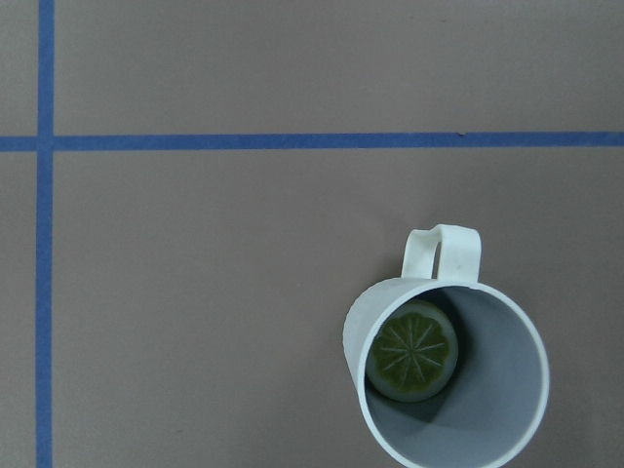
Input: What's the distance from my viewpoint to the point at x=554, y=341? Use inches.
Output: Roughly 11.4 in.
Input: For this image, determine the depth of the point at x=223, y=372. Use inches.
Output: 11.2 in.
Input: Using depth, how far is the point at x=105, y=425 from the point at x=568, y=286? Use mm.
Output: approx 306 mm
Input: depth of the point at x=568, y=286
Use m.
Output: Depth: 0.292 m.
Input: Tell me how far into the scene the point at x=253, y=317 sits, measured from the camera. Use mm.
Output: It's about 286 mm away.
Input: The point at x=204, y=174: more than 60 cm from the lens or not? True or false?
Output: false
